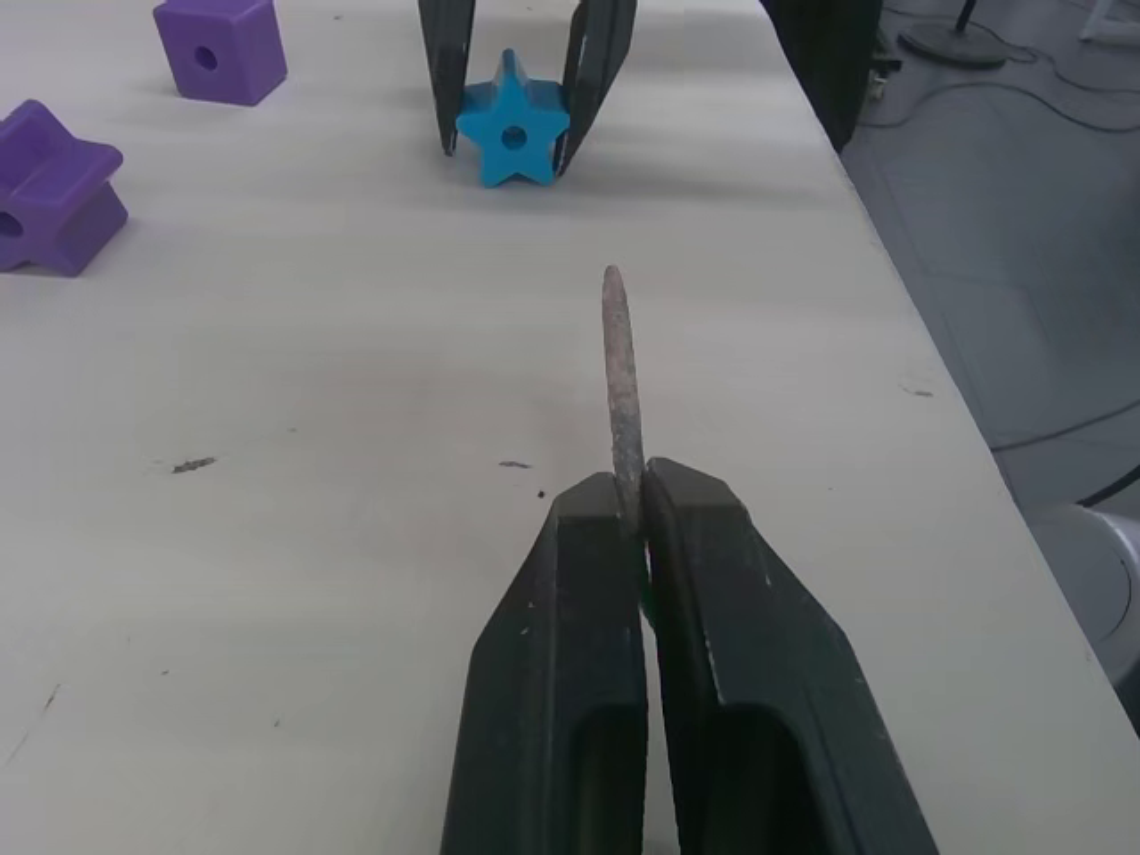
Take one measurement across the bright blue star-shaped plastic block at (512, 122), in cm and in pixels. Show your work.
Real size ≈ 3.2 cm
Edge pixels: (495, 184), (525, 76)
Apparent size = √((525 − 495)² + (184 − 76)²) = 112 px
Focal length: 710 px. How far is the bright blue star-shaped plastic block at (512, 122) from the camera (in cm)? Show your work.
Distance from the camera = focal length × real size ÷ apparent size = 710 × 3.2 ÷ 112 = 20.3 cm
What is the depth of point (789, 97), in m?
0.287
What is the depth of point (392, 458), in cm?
14.2
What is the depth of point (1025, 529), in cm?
14.1
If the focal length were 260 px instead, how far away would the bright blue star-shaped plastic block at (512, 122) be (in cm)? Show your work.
Distance from the camera = focal length × real size ÷ apparent size = 260 × 3.2 ÷ 112 = 7.4 cm
